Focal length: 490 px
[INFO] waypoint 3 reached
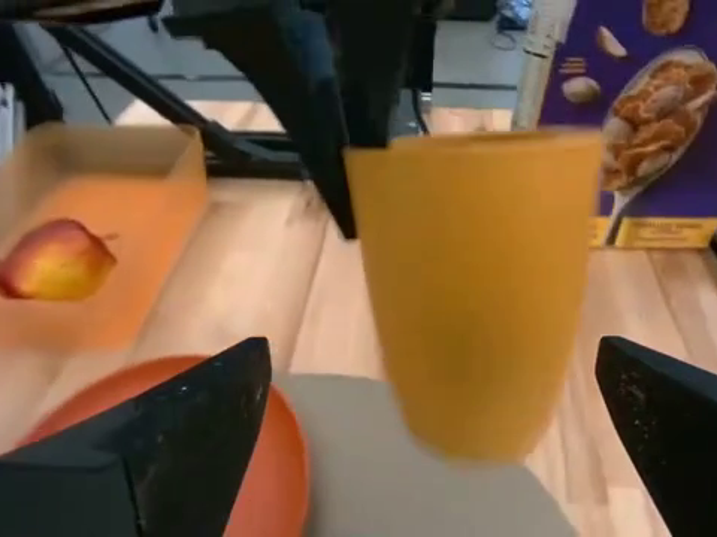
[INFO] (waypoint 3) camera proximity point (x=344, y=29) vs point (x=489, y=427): Point (x=344, y=29)
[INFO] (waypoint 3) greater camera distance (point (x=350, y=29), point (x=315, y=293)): Point (x=315, y=293)
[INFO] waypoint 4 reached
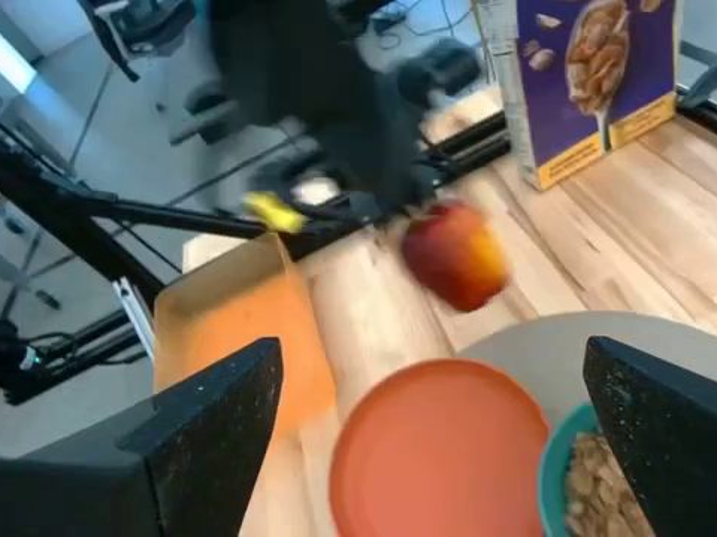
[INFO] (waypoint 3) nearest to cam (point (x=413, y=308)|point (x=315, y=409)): Point (x=413, y=308)
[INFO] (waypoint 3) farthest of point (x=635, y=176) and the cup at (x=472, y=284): Point (x=635, y=176)
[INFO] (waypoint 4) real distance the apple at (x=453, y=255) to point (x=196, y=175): 273 centimetres
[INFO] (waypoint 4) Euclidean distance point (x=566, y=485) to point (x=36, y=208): 60 centimetres
